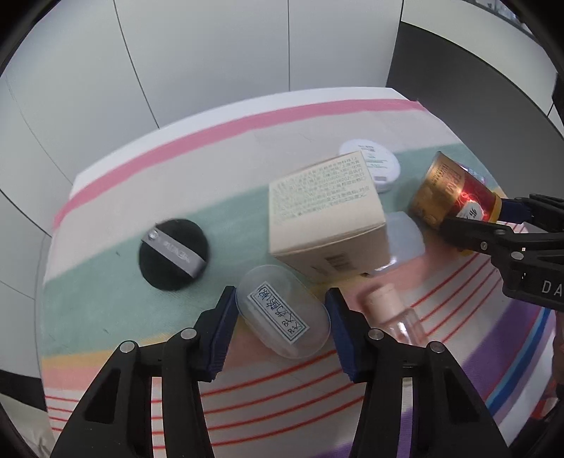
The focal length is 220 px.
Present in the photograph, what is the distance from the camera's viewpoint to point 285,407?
0.09 metres

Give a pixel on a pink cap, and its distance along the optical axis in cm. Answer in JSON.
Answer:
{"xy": [386, 308], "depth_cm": 10.7}

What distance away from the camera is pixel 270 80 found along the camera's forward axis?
22.30 inches

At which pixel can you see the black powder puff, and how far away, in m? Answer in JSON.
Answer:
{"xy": [173, 254], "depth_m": 0.123}

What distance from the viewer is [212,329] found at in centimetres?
8.1

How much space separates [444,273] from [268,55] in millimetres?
700

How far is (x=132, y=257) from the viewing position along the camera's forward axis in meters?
0.14

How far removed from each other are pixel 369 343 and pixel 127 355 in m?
0.09

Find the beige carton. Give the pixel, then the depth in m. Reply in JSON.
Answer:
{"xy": [324, 211], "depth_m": 0.083}

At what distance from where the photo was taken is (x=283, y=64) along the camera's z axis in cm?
52.5

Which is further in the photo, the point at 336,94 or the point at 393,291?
the point at 336,94

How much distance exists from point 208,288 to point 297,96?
0.814 ft

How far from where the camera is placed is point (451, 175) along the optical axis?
102 mm

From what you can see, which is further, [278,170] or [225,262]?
[278,170]

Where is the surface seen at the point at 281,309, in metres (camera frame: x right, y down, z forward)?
(0.000, 0.038, 0.111)

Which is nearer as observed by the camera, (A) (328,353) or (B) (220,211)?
(A) (328,353)

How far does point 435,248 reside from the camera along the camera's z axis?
0.443 ft

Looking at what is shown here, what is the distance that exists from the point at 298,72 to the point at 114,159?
25.06 inches

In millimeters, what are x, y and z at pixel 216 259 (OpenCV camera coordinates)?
(-42, 14, 137)

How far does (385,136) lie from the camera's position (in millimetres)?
196

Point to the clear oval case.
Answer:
(282, 311)
